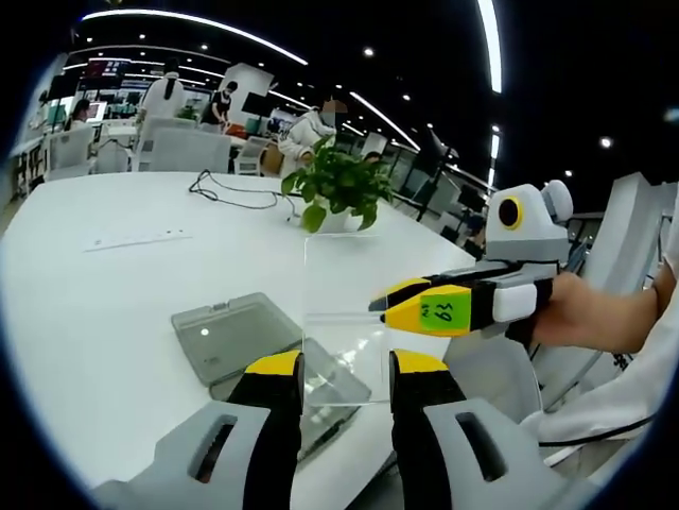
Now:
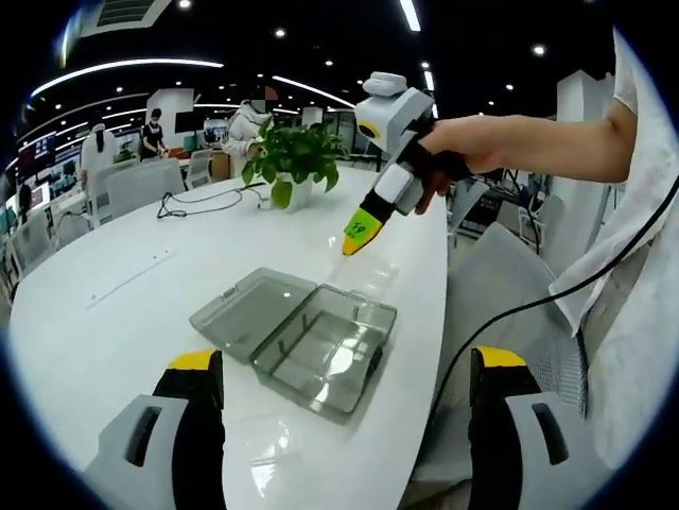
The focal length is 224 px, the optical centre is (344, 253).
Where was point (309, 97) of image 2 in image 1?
[378, 123]
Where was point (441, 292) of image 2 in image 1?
hidden
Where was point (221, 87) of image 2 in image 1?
[299, 84]
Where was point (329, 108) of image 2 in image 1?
[393, 141]
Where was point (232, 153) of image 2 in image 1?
[286, 153]
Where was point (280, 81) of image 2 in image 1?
[356, 99]
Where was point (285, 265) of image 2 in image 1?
[287, 295]
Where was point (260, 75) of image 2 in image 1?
[338, 87]
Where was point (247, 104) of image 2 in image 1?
[316, 111]
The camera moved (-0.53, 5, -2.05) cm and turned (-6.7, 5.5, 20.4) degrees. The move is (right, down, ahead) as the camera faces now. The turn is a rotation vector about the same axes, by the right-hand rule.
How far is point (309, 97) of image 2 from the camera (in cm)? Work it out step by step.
Match in image 1: (378, 123)
Lens distortion: too large to triangulate
Estimated depth ≈ 458.1 cm
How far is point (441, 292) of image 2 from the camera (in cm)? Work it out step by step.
Match in image 1: hidden, so can't triangulate
Estimated depth ≈ 39.9 cm
